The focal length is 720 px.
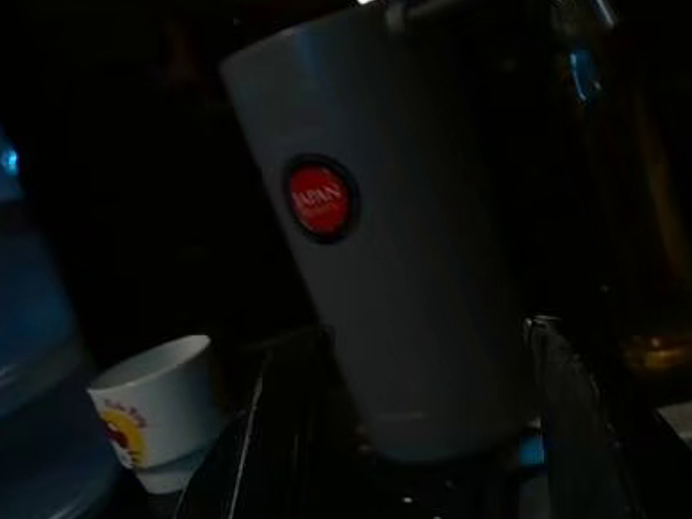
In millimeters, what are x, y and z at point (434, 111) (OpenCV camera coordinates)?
(45, -76, 370)

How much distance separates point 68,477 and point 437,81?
14.31 inches

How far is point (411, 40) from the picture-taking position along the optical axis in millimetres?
361

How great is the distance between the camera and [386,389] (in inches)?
15.38

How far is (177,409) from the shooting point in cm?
48.3

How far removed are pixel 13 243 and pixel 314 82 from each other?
0.910 feet

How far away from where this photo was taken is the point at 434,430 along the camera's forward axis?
39.1cm

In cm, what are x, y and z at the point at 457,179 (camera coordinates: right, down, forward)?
(5.8, -4.2, 37.8)

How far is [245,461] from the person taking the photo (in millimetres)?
78

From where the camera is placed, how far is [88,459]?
1.713 feet

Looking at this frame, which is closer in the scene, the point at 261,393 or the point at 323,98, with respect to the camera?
the point at 261,393

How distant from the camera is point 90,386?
0.514m

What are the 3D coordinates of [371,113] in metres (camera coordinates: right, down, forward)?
(0.012, -0.073, 0.361)

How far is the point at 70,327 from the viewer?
54.3 cm

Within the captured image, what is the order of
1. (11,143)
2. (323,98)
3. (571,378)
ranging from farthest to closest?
(11,143) > (323,98) > (571,378)

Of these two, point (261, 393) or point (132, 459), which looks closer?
point (261, 393)

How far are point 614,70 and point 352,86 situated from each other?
0.154m

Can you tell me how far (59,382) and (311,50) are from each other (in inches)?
11.88

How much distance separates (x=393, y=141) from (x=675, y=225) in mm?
182

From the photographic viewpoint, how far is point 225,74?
1.253ft

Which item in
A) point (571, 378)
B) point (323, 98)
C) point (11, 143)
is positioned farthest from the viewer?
point (11, 143)

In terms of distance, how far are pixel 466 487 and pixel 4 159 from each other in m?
0.395

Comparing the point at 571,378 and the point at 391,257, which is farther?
the point at 391,257
